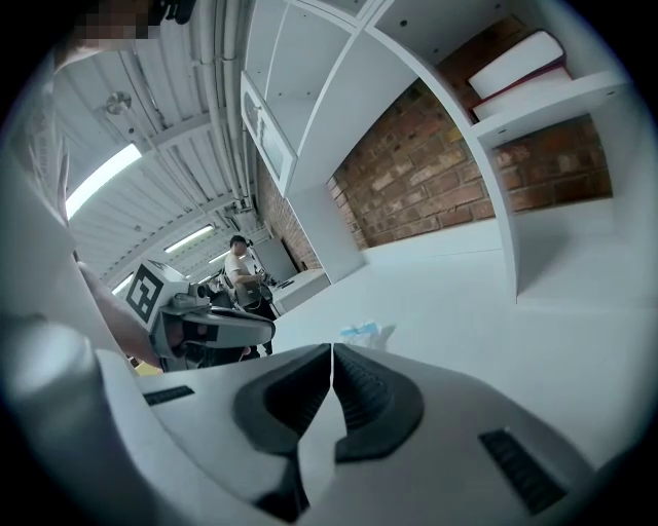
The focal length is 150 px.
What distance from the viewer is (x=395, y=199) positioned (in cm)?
59.1

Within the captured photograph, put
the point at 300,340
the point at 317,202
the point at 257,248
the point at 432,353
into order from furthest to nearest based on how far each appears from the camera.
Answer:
the point at 257,248, the point at 317,202, the point at 300,340, the point at 432,353

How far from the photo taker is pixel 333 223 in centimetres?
81.0

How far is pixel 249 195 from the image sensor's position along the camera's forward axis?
266.5 centimetres

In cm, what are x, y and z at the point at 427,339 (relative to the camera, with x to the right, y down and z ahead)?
(15.0, 11.4, 21.0)

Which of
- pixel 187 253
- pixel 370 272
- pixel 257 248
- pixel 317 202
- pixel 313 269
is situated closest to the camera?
pixel 370 272

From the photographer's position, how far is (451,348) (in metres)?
0.169

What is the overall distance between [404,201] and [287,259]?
243.2 cm

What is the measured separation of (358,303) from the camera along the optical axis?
1.493ft

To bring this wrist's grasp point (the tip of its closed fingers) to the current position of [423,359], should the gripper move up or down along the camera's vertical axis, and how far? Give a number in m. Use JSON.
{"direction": "down", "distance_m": 0.077}

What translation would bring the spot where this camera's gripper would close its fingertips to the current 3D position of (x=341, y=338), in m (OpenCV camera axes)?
(0.028, 0.091, 0.192)

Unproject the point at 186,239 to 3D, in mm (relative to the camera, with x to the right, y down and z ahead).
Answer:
(-3069, -578, 2585)

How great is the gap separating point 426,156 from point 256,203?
12.554 ft

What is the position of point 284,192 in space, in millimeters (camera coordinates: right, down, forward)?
(-221, -349, 673)

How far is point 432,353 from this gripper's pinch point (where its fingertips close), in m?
0.181

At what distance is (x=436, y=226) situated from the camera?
0.495m

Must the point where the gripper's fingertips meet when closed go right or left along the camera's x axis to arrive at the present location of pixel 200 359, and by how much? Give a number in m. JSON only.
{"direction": "left", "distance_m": 0.160}

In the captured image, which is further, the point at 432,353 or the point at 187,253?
the point at 187,253

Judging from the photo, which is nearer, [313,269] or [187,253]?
[313,269]

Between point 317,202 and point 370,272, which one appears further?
point 317,202

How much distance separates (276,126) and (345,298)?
0.670 meters

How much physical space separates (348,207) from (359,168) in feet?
0.802

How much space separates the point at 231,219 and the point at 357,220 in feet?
12.689

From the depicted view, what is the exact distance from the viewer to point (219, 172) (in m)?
2.073

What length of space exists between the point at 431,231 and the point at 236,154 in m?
2.280

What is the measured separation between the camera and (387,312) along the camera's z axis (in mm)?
338

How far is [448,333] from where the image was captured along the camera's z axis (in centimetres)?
19.5
